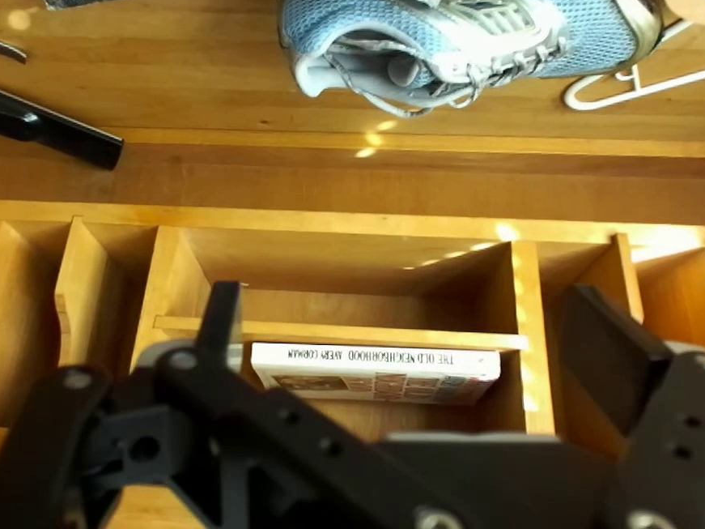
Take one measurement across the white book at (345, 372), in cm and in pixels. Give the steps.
Physical size ≈ 17.7 cm
Edges: (254, 369), (497, 378)
Apparent size = √((497 − 254)² + (378 − 369)²) = 243 px
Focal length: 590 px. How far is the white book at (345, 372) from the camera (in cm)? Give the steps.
Distance = focal length × physical size ÷ apparent size = 590 × 17.7 ÷ 243 = 43.0 cm
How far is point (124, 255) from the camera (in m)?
0.530
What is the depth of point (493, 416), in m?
0.472
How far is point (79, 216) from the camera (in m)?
0.479
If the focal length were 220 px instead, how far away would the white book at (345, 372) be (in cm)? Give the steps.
Distance = focal length × physical size ÷ apparent size = 220 × 17.7 ÷ 243 = 16.0 cm
